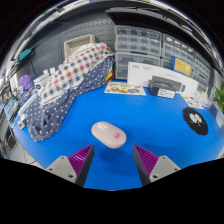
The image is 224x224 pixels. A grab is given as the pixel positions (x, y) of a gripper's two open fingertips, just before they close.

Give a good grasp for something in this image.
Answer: [[104, 153], [128, 133]]

